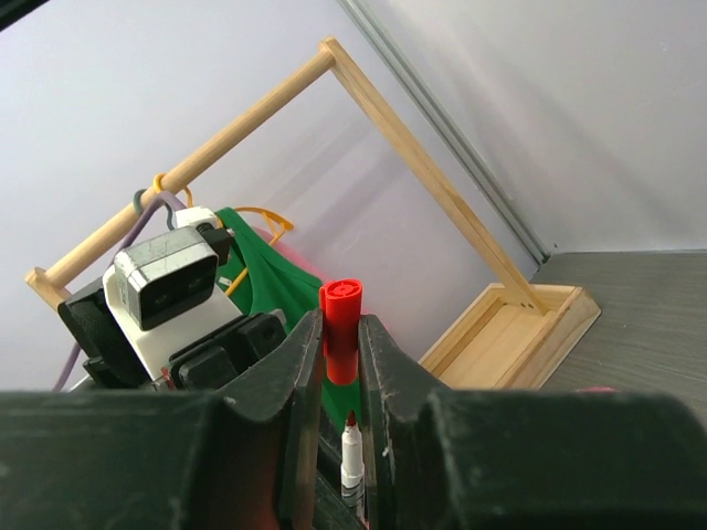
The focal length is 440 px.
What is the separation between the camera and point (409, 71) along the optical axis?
0.844 metres

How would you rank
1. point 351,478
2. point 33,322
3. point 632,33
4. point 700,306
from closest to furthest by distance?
point 351,478, point 632,33, point 700,306, point 33,322

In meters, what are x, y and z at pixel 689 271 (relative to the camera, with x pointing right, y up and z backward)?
(0.487, -0.002, -0.610)

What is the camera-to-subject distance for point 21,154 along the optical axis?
2.269 feet

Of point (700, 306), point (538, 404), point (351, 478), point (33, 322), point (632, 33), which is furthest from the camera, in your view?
point (33, 322)

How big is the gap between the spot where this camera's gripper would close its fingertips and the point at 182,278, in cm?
9.5

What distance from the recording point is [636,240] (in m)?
0.726

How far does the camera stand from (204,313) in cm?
23.7

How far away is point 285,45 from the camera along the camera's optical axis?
0.801 m

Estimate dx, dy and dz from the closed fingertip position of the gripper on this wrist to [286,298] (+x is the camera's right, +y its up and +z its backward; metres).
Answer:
(-0.090, -0.026, -0.506)

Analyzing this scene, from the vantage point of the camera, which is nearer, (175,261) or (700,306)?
(175,261)

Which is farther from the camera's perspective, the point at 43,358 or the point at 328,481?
the point at 43,358

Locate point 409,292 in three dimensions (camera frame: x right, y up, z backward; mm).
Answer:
(125, -45, -884)

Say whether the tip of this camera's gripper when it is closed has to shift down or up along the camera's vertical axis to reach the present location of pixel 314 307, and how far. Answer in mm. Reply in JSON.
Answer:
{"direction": "down", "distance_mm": 40}

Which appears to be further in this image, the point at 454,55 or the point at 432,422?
the point at 454,55

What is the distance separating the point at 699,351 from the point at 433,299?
1.520ft

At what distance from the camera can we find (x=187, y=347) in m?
0.226

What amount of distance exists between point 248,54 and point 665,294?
2.563ft

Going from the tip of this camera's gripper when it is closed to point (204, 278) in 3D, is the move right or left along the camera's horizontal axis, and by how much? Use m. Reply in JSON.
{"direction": "left", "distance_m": 0.070}

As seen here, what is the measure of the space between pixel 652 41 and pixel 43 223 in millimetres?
896

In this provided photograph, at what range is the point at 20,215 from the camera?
69.4cm

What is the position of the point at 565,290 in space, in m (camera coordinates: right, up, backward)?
(0.342, -0.033, -0.678)

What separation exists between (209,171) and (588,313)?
0.668 metres

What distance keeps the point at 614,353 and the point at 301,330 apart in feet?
1.970

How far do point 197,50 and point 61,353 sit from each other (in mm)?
571

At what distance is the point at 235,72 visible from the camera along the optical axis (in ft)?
2.555

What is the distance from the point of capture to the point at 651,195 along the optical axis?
2.120 feet
